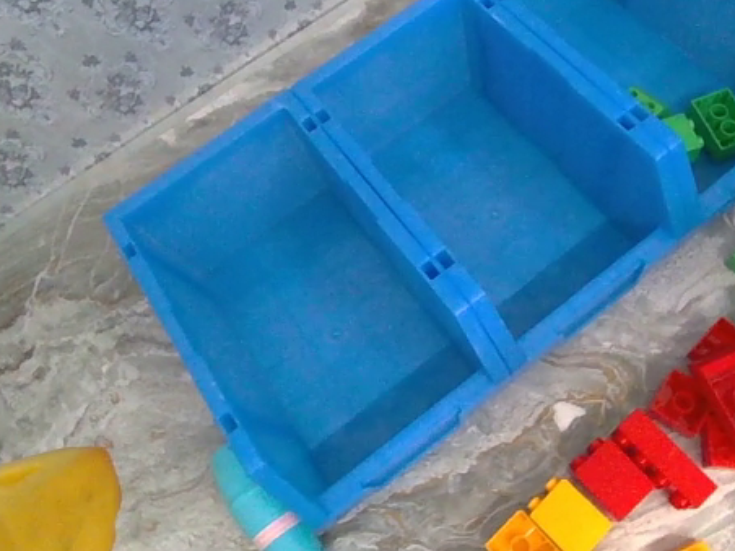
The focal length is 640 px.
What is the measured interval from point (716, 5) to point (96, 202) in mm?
536

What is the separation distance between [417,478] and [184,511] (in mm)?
167

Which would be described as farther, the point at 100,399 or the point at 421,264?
the point at 100,399

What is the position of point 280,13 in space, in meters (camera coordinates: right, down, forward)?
(-0.083, -0.250, 0.604)

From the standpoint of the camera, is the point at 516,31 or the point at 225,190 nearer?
the point at 516,31

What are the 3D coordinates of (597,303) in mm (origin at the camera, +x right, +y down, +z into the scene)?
(149, 18, 405)

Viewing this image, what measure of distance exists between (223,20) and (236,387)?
1.141ft

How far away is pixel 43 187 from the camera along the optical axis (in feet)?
2.00

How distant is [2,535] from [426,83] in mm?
473

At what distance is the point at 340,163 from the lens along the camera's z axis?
41.1 cm

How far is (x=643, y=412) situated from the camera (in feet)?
1.38

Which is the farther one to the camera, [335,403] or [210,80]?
[210,80]

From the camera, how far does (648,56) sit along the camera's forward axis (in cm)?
50.9

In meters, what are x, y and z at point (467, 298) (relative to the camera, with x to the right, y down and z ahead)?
(0.057, 0.013, 0.361)

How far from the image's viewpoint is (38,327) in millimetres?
552

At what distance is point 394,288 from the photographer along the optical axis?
0.49m

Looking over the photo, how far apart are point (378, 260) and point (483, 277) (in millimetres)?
83

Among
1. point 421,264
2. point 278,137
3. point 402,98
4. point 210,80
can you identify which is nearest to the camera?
point 421,264

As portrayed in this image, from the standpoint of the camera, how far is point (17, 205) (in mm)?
610

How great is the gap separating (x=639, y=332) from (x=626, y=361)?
0.02 m

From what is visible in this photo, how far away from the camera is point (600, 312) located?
45.2 cm

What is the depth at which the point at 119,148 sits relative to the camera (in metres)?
0.61

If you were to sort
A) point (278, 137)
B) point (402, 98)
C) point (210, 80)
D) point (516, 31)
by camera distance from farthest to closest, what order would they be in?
point (210, 80)
point (402, 98)
point (278, 137)
point (516, 31)
